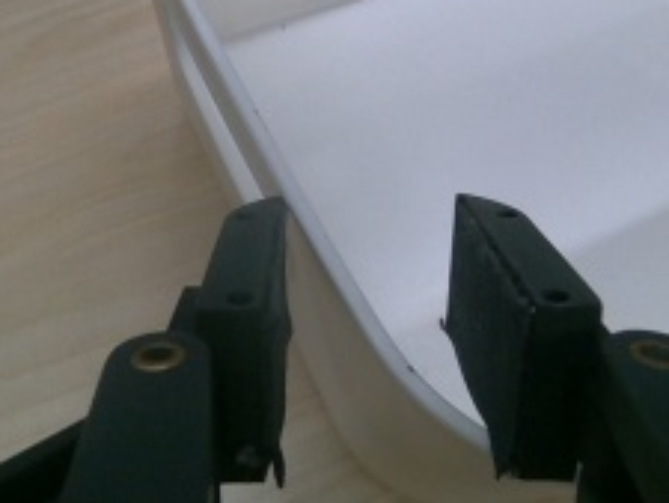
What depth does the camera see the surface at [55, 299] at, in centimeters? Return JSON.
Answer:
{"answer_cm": 19.0}
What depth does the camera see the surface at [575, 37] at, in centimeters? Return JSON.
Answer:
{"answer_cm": 25.3}
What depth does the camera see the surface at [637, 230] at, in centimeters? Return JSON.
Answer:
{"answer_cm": 21.4}
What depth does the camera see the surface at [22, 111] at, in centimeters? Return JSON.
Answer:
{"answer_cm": 22.1}
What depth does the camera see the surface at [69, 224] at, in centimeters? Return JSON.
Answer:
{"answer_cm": 20.1}
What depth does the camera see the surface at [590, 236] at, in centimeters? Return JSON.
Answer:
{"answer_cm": 21.1}
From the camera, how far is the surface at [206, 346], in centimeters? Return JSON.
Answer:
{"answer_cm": 7.1}
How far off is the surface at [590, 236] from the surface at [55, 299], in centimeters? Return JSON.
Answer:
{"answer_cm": 16.8}
